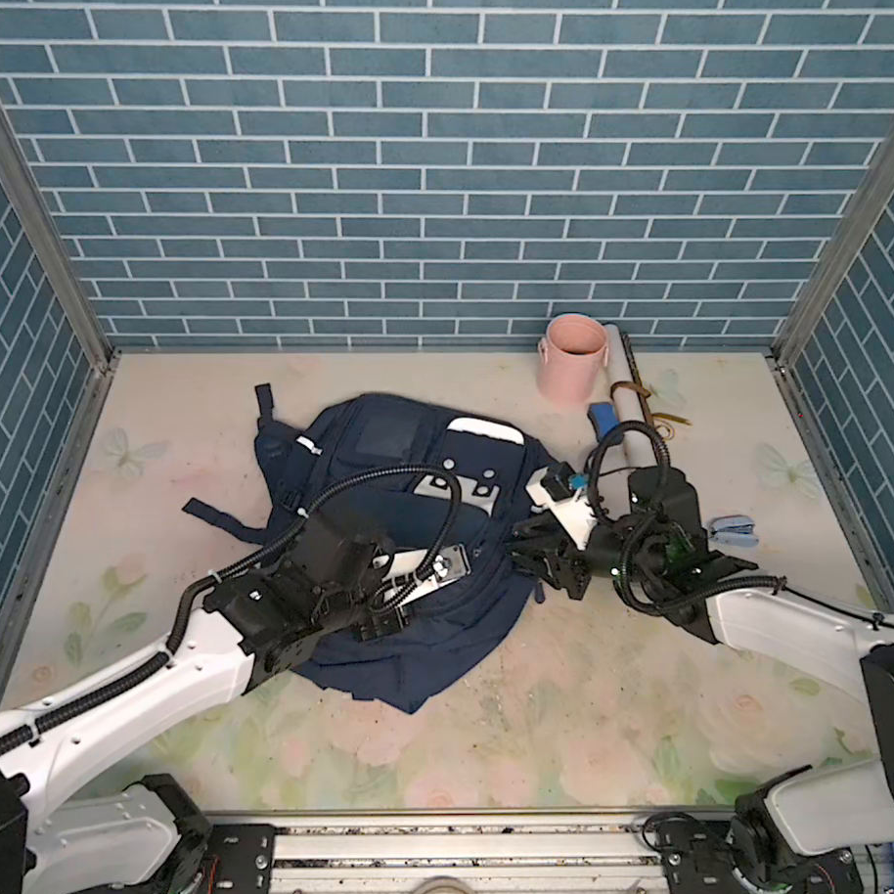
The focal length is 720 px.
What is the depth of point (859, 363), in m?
1.078
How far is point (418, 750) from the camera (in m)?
0.831
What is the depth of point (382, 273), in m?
1.147
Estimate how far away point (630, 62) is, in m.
0.893
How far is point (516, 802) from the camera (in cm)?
79.7
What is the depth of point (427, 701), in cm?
85.5
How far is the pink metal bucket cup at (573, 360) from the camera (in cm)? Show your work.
Real size: about 11.1 cm
Opposite edges: (537, 360), (609, 360)
Size in pixels = 609 - 537 = 72 px
Depth = focal length * real size / size in pixels = 720 * 11.1 / 72 = 111.0 cm
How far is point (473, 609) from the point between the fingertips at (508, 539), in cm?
9.3
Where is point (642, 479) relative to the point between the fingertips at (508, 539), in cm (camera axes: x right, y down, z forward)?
12.0, -8.3, -12.9
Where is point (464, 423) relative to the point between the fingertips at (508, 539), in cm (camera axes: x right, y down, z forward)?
-3.9, -13.7, 21.6
